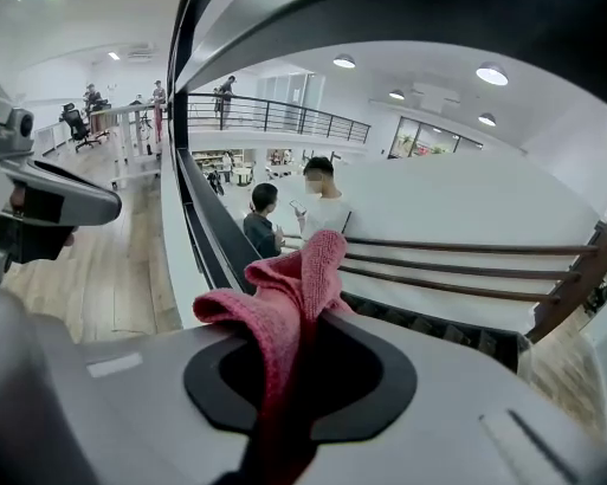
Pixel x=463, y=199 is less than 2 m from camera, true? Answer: Yes
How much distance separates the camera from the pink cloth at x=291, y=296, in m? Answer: The pink cloth at x=291, y=296 has a depth from the camera of 0.099 m.
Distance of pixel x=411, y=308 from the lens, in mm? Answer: Pixel x=411, y=308 has a depth from the camera of 1372 mm.
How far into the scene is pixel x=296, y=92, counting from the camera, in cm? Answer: In camera coordinates, pixel x=296, y=92 has a depth of 491.1 cm.
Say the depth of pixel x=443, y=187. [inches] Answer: The camera is separated from pixel x=443, y=187 by 38.8 in.
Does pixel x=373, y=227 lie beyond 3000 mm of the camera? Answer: No
